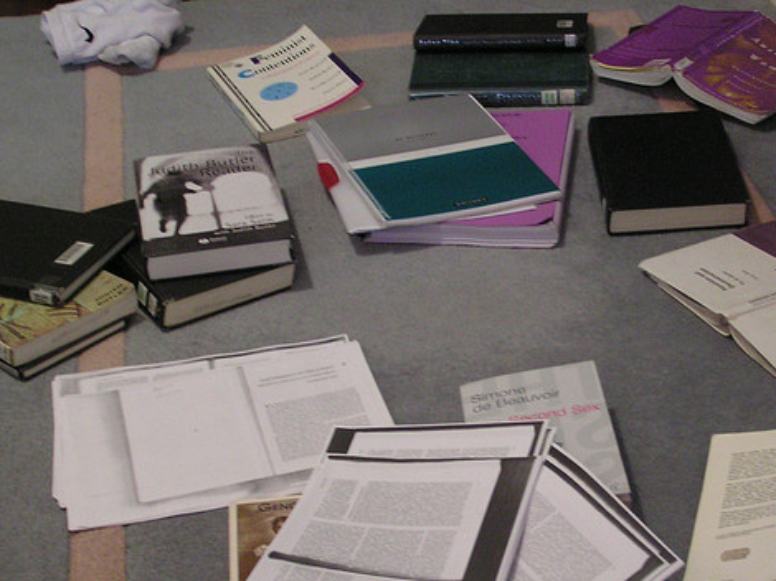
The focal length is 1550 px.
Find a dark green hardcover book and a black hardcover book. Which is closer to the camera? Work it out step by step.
Dark green hardcover book: pixel (504, 76), depth: about 184.7 cm
Black hardcover book: pixel (194, 288), depth: about 153.9 cm
Depths: 153.9 < 184.7
Answer: black hardcover book
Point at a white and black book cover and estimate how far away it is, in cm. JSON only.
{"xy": [212, 212], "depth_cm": 157.8}
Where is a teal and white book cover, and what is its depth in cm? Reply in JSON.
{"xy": [436, 160], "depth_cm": 168.4}
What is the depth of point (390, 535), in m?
1.302
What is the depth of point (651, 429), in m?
1.430
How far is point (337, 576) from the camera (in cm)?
127.9
